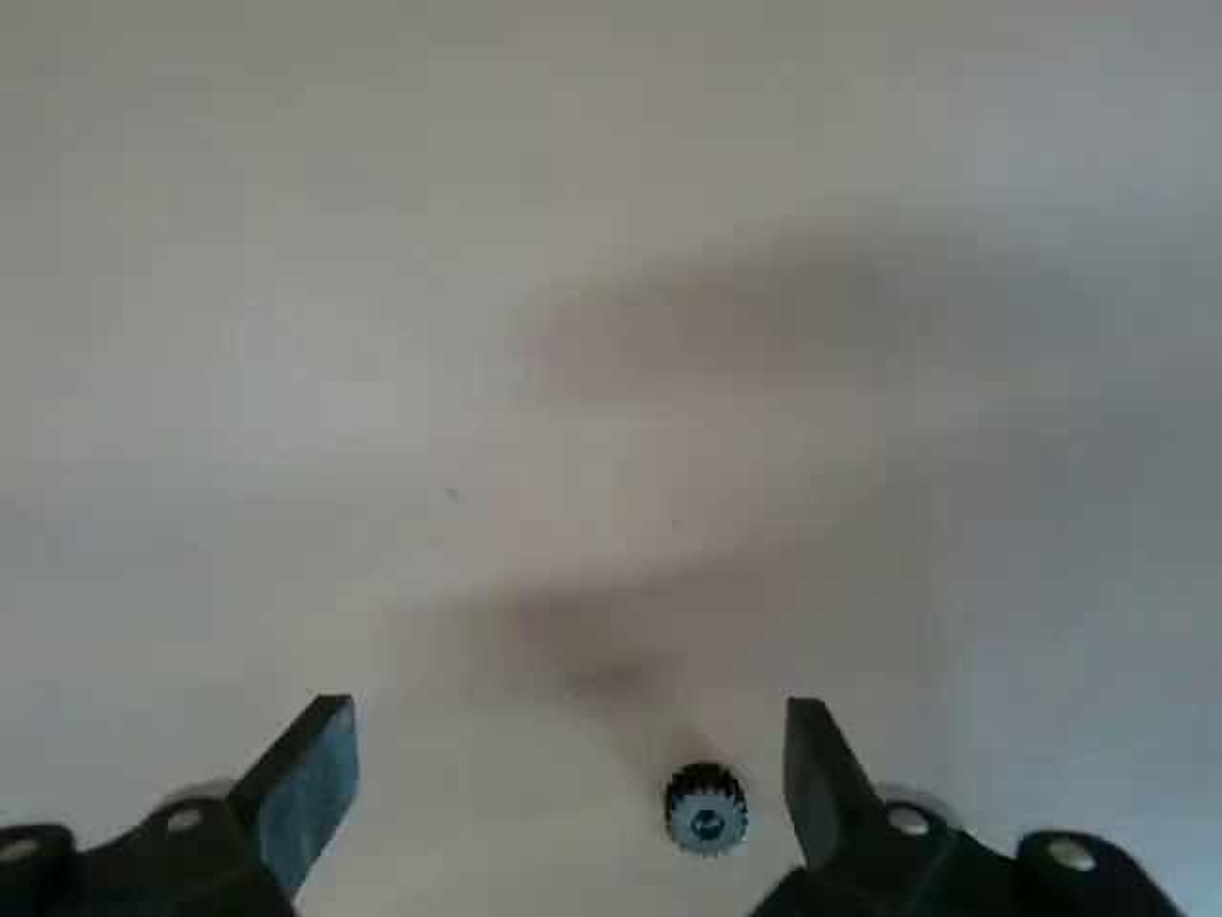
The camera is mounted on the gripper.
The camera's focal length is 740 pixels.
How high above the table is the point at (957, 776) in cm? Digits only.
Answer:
0.0
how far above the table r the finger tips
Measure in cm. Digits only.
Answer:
3.6
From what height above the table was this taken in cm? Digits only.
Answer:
18.2
